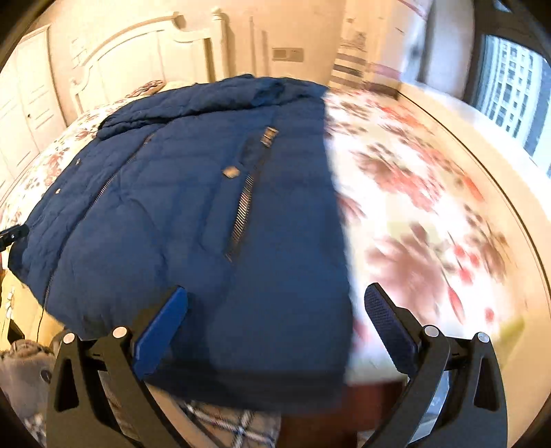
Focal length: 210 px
**Which is nearest the camera out of the bed at (430,193) and point (116,345)?
A) the bed at (430,193)
B) point (116,345)**
B

**Looking at this photo, is point (380,240) or point (268,176) farther from where the picture was taken?
A) point (268,176)
B) point (380,240)**
A

**quick check: point (433,245) or point (209,309) closer to cam?
A) point (433,245)
B) point (209,309)**
B

**Can you tell how far point (408,151) is from the camera?
A) 23.1 cm
B) 6.4 cm
C) 12.2 cm**
A

**What is the distance between the camera and point (132,140)?
A) 38.3 cm
B) 26.8 cm**
B

**What's the distance between the bed at (430,193) and point (132,140)?
A) 42.4 cm
B) 23.3 cm**
A

